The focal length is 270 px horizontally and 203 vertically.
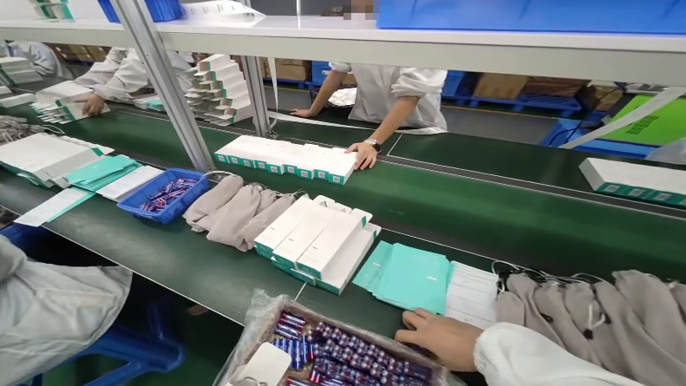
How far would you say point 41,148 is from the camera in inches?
28.65

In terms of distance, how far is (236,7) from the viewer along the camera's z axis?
551 millimetres

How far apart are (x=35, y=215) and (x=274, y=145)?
2.307 feet

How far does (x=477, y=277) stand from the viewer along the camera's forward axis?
568 mm

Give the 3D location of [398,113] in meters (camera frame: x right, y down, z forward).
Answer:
(0.176, -0.349, 0.899)

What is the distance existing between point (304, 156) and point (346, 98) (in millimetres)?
968

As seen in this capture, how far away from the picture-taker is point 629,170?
892mm

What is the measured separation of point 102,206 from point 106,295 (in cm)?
30.9

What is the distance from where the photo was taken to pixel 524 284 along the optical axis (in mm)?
539

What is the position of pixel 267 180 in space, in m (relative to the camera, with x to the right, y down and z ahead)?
(-0.249, -0.057, 0.847)

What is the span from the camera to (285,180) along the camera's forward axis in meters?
0.83

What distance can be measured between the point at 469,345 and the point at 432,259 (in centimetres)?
20.2

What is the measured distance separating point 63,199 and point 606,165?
1581 millimetres

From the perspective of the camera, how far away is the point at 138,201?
0.65m

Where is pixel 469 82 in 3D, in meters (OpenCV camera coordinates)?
(1.426, -1.687, 3.225)

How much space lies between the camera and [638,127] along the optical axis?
61.42 inches

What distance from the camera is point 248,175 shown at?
0.86 m

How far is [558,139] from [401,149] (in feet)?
4.00
